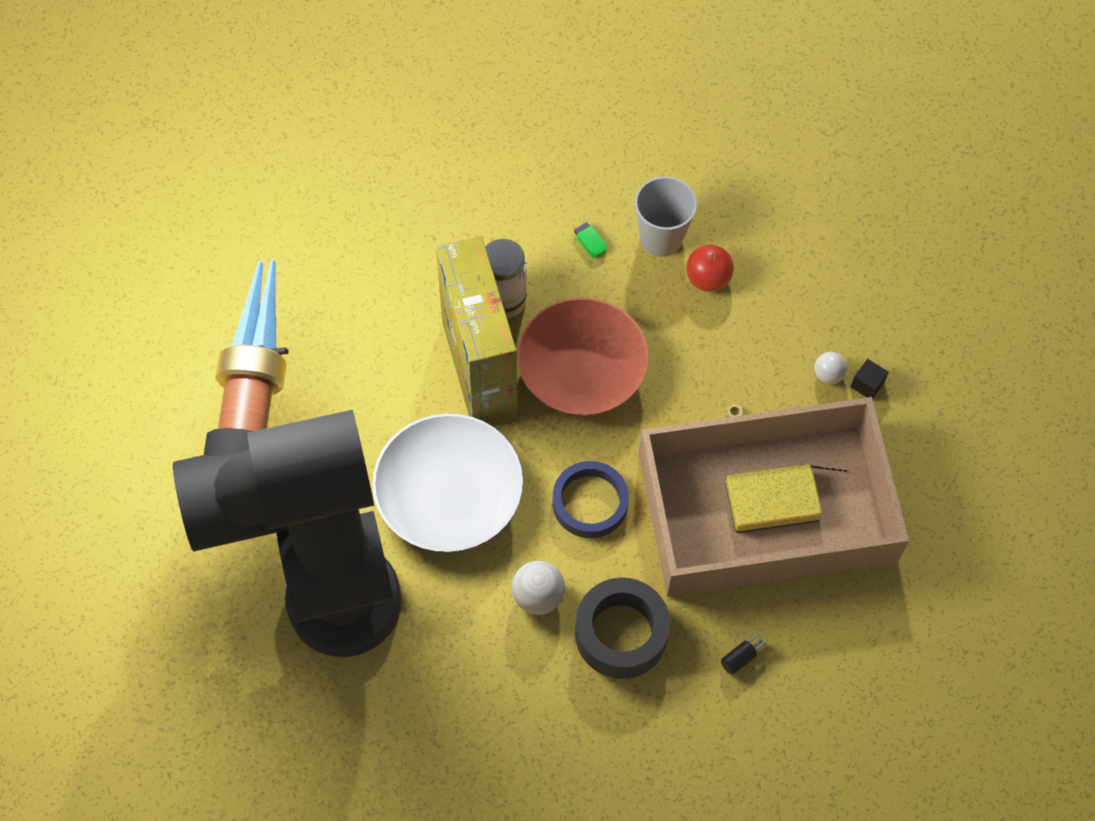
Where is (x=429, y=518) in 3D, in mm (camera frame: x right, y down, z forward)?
(-151, 139, 2394)

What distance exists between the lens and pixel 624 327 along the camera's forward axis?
248.2 cm

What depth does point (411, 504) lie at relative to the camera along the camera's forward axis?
2.401 meters

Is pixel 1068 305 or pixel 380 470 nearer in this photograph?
pixel 380 470

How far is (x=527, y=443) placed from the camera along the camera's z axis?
8.021 feet

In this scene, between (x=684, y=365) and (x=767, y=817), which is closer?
(x=767, y=817)

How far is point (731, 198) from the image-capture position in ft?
8.560

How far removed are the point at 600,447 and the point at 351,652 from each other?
424 millimetres

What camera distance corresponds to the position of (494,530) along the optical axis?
2354mm

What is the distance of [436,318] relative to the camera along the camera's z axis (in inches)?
99.31

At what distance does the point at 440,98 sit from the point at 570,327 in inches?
16.53

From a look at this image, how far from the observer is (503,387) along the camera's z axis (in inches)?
92.72

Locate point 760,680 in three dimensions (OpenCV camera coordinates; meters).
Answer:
(0.264, 0.335, 2.310)

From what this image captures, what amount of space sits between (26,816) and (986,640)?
3.911 ft

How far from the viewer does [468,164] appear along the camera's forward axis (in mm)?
2628

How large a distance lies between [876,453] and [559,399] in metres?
0.417

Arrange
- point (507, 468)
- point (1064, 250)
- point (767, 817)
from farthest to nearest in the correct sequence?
point (1064, 250) → point (507, 468) → point (767, 817)
